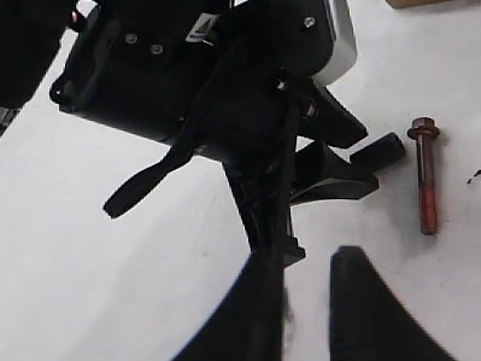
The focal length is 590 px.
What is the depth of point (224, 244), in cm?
44.4
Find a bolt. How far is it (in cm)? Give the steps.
Position in the image: (424, 132)
Edge pixels: (423, 117), (423, 233)
Size in pixels = 233 − 117 = 116 px
Physical size ≈ 7.2 cm
Depth = focal length × physical size / size in pixels = 590 × 7.2 / 116 = 36.6 cm
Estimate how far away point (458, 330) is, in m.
0.32
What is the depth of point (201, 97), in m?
0.25
